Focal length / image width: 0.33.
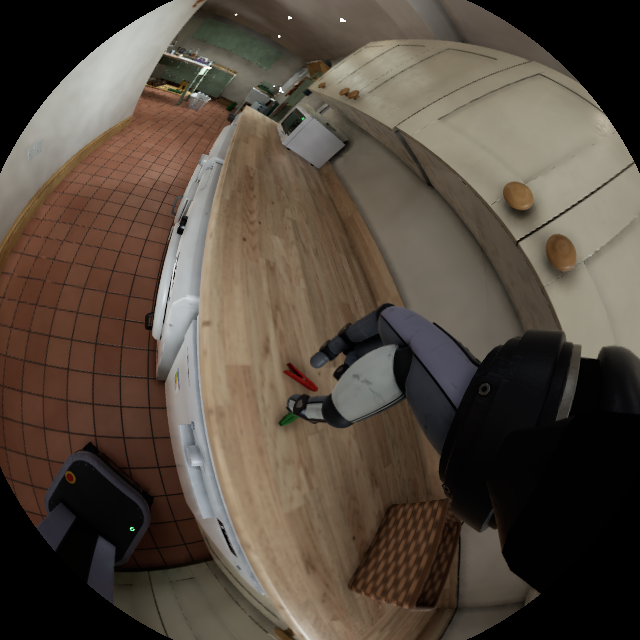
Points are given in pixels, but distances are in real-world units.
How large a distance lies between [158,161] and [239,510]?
261.3 centimetres

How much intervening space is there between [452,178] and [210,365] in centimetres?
63.7

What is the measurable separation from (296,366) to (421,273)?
1.815 ft

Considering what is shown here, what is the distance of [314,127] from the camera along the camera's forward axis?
85.5 centimetres

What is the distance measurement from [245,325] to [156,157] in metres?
2.456

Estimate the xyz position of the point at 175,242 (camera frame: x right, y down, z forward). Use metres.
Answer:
(-0.433, -0.232, 0.504)

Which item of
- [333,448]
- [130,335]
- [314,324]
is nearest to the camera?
[333,448]

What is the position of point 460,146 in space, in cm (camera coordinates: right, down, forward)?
(32.5, -40.1, 29.4)

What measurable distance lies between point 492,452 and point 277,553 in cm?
36.3

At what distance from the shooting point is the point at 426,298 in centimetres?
65.2

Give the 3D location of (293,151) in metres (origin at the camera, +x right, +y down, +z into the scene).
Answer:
(-0.167, -1.064, 1.038)

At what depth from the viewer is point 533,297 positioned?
0.263 m

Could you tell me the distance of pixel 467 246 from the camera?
0.556 metres

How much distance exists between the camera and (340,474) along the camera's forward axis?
1.070 ft

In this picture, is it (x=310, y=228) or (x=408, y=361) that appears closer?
(x=408, y=361)

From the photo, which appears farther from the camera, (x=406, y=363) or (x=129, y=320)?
(x=129, y=320)

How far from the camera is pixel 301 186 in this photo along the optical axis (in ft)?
2.633

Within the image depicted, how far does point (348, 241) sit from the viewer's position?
0.864 m

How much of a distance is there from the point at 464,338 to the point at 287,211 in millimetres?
681

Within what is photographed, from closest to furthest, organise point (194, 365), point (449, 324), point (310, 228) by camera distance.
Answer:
point (194, 365), point (449, 324), point (310, 228)

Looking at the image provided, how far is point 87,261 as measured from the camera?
2.191 ft

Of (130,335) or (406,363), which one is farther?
(130,335)

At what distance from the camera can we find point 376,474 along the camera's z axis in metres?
0.387
